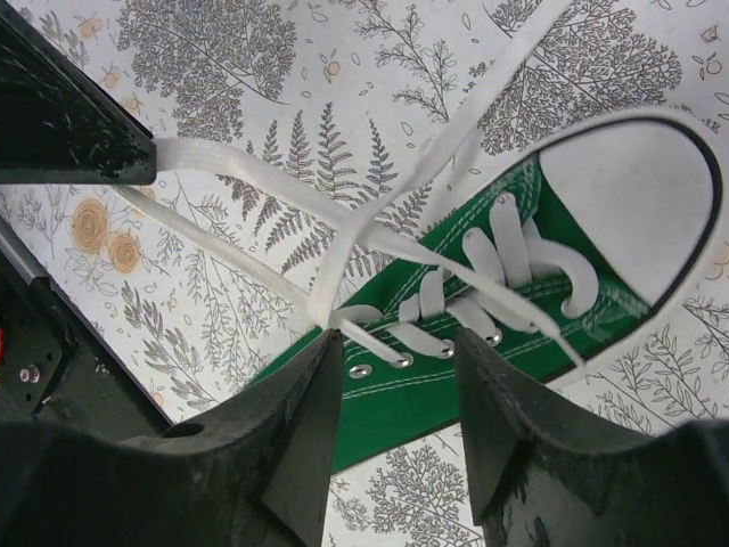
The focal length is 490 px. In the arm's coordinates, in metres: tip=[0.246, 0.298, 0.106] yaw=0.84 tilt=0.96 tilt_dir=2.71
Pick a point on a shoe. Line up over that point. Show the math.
Shoe: pixel (591, 227)
Spot straight below the gripper: (442, 329)
Gap right in the image ≈ 0.053 m
Gap up in the image ≈ 0.038 m
Image right, in the arm's axes = (cos(yaw), sin(yaw)) = (cos(0.84), sin(0.84)) = (0.667, 0.745)
Image up, in the arm's axes = (-sin(yaw), cos(yaw)) = (-0.745, 0.667)
Move = gap right × image right + gap up × image up = 0.053 × (0.667, 0.745) + 0.038 × (-0.745, 0.667) = (0.007, 0.065) m
Target = tip + move = (0.246, 0.298) + (0.007, 0.065) = (0.253, 0.363) m
Distance to move = √(0.007² + 0.065²) = 0.065 m
Lined up before moving (within 0.02 m)? 0.065 ≥ 0.02, so no
